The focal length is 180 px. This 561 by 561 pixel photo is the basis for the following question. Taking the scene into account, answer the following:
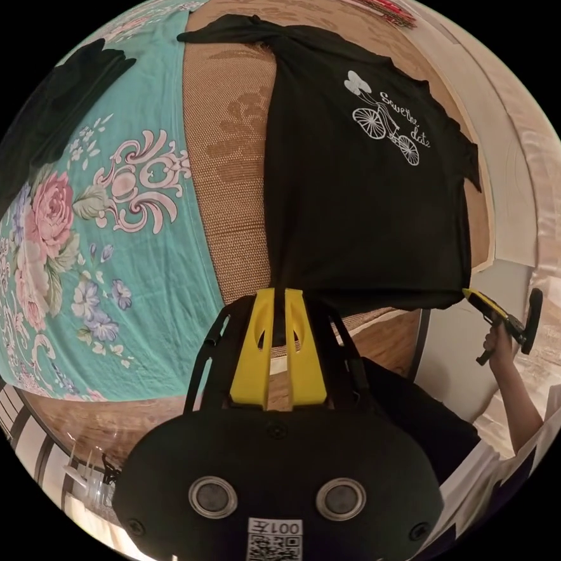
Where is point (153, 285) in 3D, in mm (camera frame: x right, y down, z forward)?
(-125, 3, 150)

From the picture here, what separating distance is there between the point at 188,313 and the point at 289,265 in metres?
0.118

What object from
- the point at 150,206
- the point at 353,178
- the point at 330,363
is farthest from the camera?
the point at 353,178

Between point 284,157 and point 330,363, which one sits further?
point 284,157

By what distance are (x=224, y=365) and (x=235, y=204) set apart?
147 mm

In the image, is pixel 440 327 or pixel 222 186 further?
pixel 440 327

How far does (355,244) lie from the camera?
0.214 m

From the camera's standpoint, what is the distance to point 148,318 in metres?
0.152

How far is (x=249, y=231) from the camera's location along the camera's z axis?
0.171 meters

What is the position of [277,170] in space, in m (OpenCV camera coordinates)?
(-0.003, -0.117, 0.170)

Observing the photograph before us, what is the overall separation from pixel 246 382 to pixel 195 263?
0.435 ft

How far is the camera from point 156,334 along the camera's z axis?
0.517 feet

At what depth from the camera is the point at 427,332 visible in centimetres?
103.4

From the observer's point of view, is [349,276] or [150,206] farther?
[349,276]

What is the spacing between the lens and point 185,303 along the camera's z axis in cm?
16.3

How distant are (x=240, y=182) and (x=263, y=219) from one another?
4.5 cm

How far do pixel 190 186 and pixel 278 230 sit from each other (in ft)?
0.329

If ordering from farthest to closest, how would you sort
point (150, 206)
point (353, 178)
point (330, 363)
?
point (353, 178) > point (150, 206) > point (330, 363)

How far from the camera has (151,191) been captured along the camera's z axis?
13.6cm

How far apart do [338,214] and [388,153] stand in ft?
0.478

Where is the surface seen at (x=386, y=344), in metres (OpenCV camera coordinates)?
(0.712, 0.424, 1.023)

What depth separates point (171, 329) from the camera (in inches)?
6.40

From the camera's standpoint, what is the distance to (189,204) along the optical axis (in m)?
0.150
